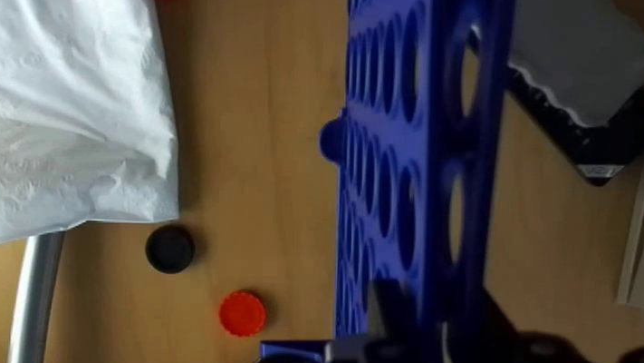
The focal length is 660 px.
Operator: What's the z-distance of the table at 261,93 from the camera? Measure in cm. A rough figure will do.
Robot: 41 cm.
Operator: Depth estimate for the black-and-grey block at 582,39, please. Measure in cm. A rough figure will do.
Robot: 36 cm.
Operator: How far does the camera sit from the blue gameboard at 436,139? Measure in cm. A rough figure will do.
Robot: 13 cm.
